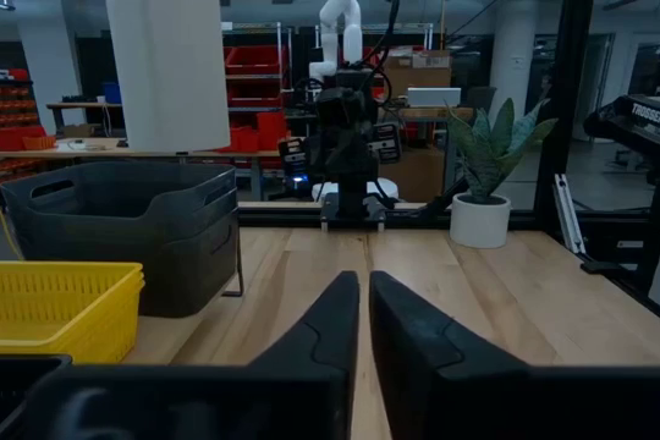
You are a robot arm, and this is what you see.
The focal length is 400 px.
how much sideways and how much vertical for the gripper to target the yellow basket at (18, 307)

11.5 in to the left and 5.3 in down.

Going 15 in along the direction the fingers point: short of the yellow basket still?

Nope.

